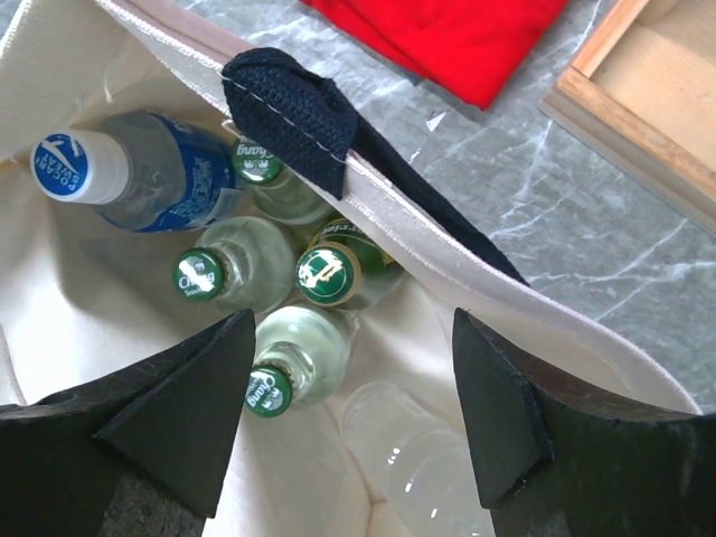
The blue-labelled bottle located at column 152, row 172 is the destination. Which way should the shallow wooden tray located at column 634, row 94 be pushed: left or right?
left
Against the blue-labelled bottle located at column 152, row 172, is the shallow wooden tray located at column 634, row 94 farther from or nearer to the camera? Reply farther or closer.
farther
